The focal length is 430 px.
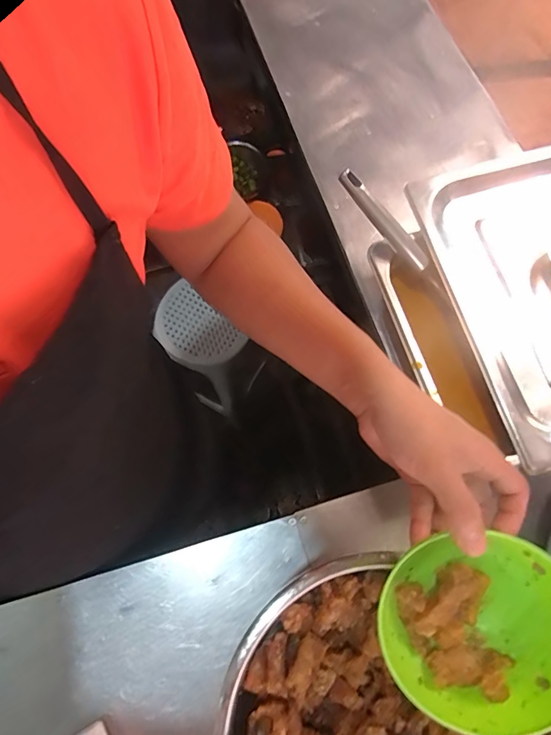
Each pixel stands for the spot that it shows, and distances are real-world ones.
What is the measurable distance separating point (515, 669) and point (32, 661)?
1.469 feet

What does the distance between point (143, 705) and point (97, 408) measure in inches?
13.62

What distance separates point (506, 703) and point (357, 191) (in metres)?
0.435

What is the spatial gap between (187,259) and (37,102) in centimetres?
21.6

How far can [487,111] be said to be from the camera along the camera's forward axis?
64.4 cm

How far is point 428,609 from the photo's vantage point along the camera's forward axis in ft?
1.023

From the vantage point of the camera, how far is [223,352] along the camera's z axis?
3.644 ft

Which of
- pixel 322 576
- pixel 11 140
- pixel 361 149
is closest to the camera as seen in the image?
pixel 11 140

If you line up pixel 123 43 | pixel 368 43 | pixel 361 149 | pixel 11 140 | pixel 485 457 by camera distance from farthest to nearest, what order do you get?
pixel 368 43 > pixel 361 149 > pixel 485 457 > pixel 123 43 > pixel 11 140

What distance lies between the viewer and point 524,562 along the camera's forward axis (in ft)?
1.058

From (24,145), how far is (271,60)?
62.5cm

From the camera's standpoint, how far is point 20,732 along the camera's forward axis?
1.363 feet

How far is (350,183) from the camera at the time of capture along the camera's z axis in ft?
1.406

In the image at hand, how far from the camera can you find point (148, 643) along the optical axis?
0.441 meters

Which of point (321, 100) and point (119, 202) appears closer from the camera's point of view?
point (119, 202)

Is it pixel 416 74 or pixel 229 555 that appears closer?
pixel 229 555

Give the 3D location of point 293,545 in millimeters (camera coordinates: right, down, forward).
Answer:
(18, 192, 470)

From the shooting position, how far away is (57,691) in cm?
42.8

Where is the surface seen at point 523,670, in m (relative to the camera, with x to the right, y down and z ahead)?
(0.176, 0.216, 0.318)

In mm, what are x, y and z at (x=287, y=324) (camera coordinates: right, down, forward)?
(9, -38, 376)

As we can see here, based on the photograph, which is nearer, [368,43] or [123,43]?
[123,43]

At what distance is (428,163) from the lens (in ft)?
2.037

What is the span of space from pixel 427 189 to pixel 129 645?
0.571 meters
